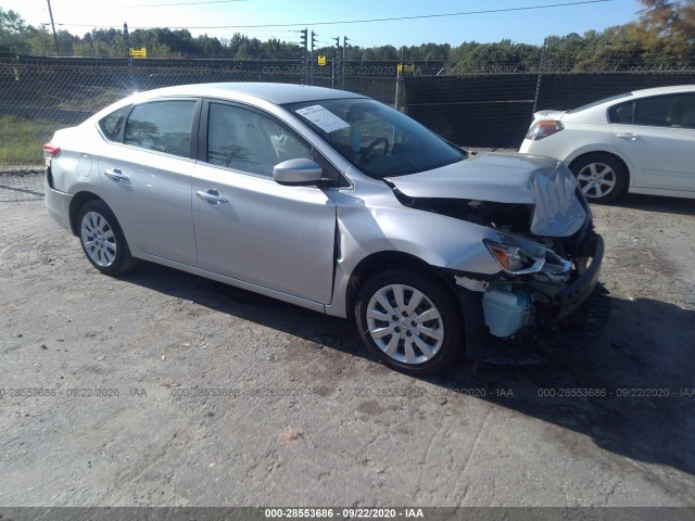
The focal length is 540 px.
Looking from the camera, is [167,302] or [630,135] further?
[630,135]

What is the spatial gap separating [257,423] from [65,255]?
3641mm

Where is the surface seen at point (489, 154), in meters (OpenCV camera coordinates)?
(1.14, -0.85, 4.32)

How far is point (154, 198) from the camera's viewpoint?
4.19 m

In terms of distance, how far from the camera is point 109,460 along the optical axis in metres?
2.70

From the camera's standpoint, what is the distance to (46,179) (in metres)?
5.08

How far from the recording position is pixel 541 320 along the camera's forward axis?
313 centimetres

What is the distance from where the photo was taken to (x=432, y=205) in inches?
127

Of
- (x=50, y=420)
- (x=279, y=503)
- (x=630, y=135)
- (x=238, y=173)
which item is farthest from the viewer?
(x=630, y=135)

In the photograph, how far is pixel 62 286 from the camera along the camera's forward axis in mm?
4781

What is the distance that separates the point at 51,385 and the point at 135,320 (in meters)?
0.90

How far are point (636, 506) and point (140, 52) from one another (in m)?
15.7

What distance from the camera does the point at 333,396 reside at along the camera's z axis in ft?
10.5

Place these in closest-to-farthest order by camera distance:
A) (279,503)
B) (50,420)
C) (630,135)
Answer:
(279,503), (50,420), (630,135)

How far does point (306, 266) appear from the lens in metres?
3.58

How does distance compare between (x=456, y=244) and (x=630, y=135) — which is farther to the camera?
(x=630, y=135)

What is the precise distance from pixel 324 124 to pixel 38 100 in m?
20.1

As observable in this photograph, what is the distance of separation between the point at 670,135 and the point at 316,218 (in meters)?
5.42

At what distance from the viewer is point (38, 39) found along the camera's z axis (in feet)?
142

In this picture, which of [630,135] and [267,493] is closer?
[267,493]

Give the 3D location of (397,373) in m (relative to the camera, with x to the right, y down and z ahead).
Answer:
(0.32, 0.72, 3.44)

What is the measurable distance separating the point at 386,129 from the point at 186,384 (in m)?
2.31

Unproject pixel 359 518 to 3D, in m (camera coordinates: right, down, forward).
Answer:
(0.05, 1.12, 2.35)
